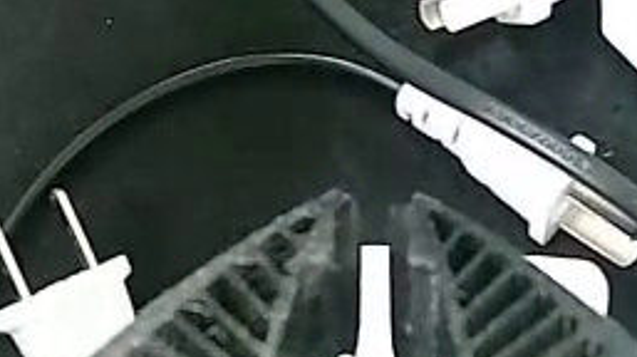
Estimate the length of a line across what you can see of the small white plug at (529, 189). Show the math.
Actual size: about 4.7 cm
Edges: (418, 89), (610, 262)
Apparent size = sqrt((610 - 418)^2 + (262 - 89)^2) = 258 px
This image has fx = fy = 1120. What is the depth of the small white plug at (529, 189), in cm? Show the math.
Depth = focal length * actual size / apparent size = 1120 * 4.7 / 258 = 20.4 cm
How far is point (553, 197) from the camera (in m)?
0.199
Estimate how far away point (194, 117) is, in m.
0.220
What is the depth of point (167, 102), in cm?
22.1
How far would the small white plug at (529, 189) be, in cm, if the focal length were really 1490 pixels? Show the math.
Depth = focal length * actual size / apparent size = 1490 * 4.7 / 258 = 27.1 cm
